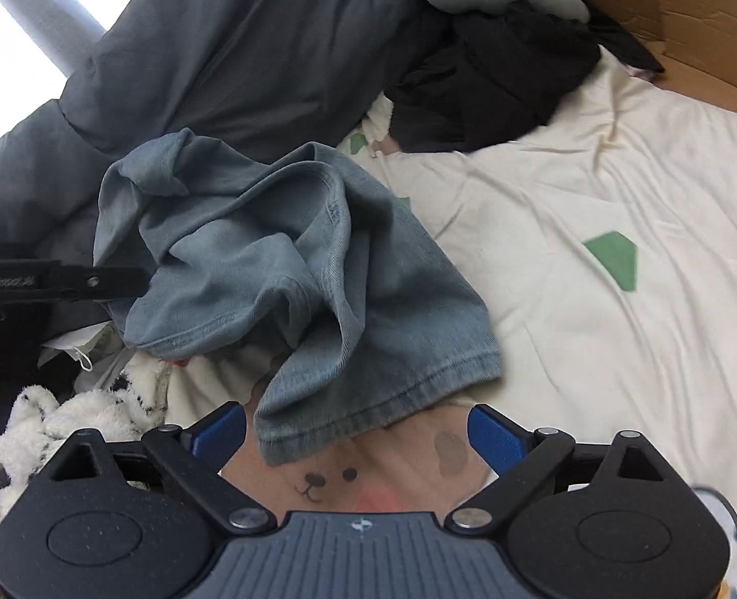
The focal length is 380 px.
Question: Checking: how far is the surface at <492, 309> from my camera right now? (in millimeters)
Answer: The depth is 254 mm.

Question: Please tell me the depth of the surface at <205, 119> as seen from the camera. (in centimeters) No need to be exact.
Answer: It's roughly 44 cm from the lens.

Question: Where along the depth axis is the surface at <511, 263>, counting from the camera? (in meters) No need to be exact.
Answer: Estimated at 0.26 m.

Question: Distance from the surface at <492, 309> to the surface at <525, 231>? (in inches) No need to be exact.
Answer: They're about 3 in apart.

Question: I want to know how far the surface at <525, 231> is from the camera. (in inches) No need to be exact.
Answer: The surface at <525, 231> sits about 11 in away.

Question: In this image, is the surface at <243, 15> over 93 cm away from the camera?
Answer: nope

